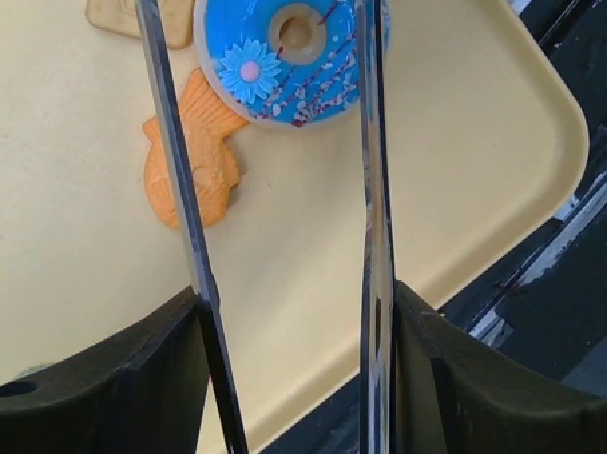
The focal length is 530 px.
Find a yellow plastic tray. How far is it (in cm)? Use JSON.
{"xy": [32, 250], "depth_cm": 22.1}
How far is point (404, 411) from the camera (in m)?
0.105
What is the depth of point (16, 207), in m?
0.214
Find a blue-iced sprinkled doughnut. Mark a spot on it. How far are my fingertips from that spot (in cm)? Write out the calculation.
Where the fingertips would meet: pixel (300, 292), depth ~ 14.9 cm
Blue-iced sprinkled doughnut: pixel (273, 7), depth ~ 17.1 cm
Forward = object depth - fingertip depth = 17.1 - 14.9 = 2.2 cm
Right of the fingertips ~ -1.0 cm
Down from the fingertips ~ -9.1 cm
Straight-line distance = sqrt(forward**2 + right**2 + down**2) = sqrt(2.2**2 + (-1.0)**2 + (-9.1)**2) = 9.4 cm
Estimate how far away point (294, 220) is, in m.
0.228
